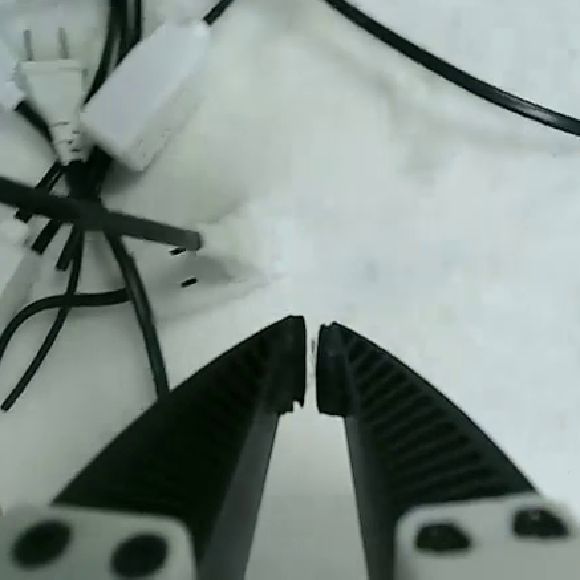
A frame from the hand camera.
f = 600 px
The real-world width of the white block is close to 1.2 inches.
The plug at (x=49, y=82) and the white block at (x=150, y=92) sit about 2.0 inches from each other.
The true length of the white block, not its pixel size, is 2.3 inches.
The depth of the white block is 8.0 inches.
